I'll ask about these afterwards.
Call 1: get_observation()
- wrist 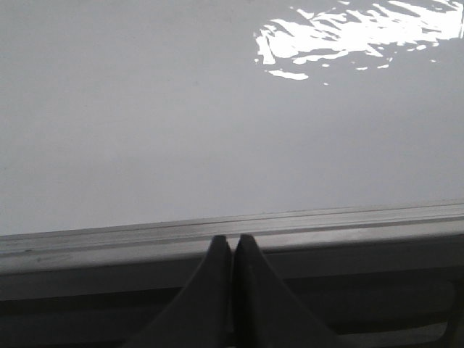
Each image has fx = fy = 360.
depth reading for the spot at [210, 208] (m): 0.199
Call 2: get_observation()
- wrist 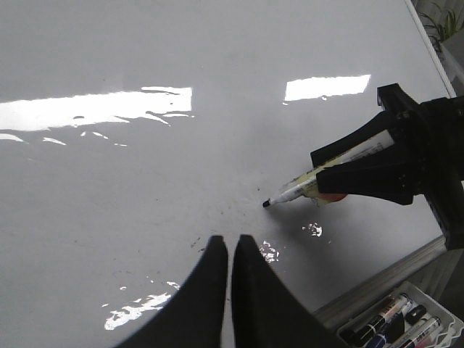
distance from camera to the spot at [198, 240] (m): 0.288
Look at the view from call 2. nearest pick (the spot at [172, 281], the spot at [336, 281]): spot at [172, 281]
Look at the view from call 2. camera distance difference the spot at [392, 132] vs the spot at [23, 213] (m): 0.057
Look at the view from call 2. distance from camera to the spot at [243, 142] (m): 0.345
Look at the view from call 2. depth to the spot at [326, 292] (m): 0.336
